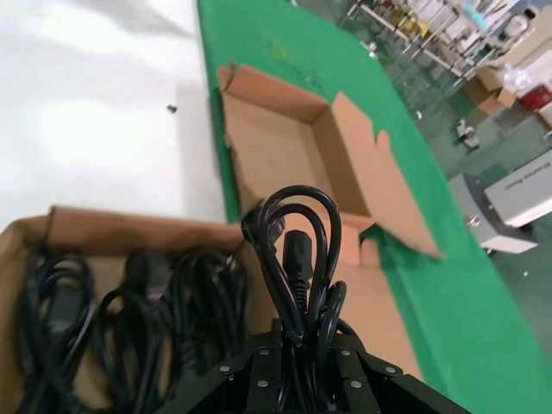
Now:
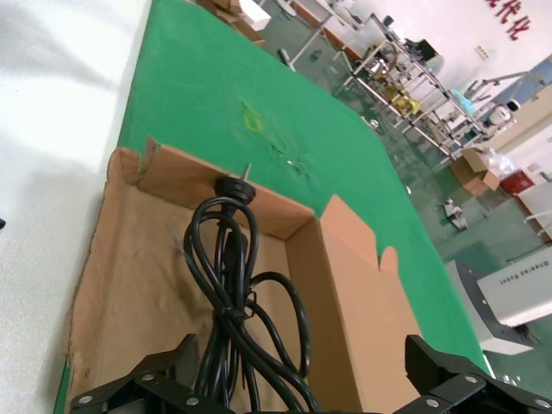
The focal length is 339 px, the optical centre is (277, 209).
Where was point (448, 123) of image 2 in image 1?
[460, 42]
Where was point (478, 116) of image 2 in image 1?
[492, 30]
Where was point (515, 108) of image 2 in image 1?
[532, 15]
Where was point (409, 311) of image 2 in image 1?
[398, 171]
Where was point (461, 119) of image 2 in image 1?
[474, 36]
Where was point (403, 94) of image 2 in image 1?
[410, 16]
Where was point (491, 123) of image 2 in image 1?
[506, 36]
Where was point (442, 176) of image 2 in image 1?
[455, 99]
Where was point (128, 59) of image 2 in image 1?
[194, 17]
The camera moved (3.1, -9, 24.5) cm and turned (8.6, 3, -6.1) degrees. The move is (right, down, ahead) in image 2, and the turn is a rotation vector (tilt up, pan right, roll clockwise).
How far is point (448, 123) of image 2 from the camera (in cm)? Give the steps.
Same point in image 1: (460, 42)
Lens distortion: small
With the camera's turn undone = (460, 42) rotated by (-8.6, -3, 6.1) degrees = (441, 122)
Disparity in x = 441 - 448 = -7 px, too small to triangulate
Depth by eye: about 508.5 cm
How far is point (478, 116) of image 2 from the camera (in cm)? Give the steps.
Same point in image 1: (492, 30)
Lens distortion: small
With the camera's turn undone = (492, 30) rotated by (-8.6, -3, 6.1) degrees = (470, 115)
Disparity in x = 470 - 478 = -8 px, too small to triangulate
Depth by eye: about 494.6 cm
